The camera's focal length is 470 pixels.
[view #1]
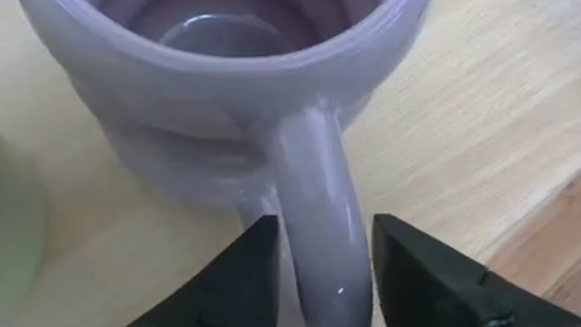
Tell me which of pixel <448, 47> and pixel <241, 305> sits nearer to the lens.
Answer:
Pixel <241, 305>.
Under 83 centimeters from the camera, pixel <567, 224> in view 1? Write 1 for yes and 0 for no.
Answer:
1
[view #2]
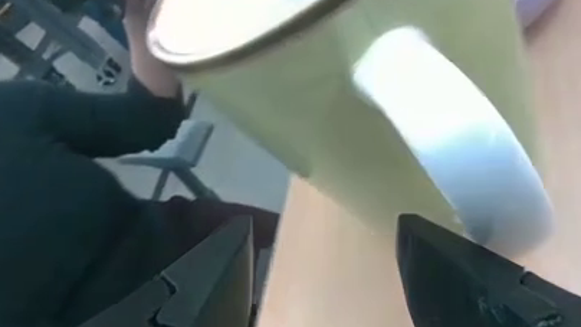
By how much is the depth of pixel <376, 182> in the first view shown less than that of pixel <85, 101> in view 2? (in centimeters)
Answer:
56.5 centimeters.
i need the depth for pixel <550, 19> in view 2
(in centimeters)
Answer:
20.5 centimeters.
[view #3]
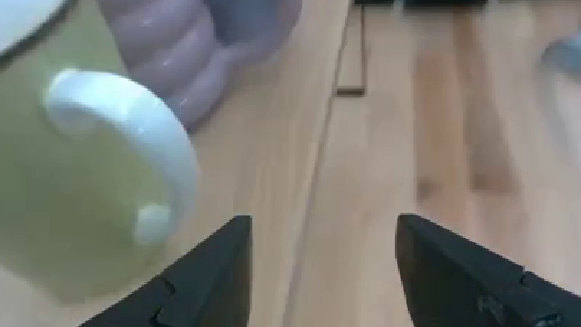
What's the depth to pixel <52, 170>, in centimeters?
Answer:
15.2 centimeters.
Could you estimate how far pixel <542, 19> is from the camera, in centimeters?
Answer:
51.2 centimeters.
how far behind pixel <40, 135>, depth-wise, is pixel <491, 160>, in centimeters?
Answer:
25.6 centimeters.
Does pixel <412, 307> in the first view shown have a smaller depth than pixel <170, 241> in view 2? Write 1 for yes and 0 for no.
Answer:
1
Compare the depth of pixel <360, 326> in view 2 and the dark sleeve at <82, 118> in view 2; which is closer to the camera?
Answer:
Pixel <360, 326> in view 2.
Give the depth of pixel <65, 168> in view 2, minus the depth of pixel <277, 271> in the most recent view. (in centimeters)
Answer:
51.3 centimeters.
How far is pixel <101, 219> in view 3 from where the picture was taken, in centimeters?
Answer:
17.6 centimeters.
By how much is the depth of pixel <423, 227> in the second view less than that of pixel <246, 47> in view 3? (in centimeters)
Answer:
16.5 centimeters.
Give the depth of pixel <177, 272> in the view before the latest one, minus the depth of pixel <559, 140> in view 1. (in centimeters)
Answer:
-13.2 centimeters.
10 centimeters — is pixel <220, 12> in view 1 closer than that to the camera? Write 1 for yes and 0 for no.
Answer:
0
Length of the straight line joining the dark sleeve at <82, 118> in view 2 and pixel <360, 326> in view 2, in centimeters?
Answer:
68.8 centimeters.
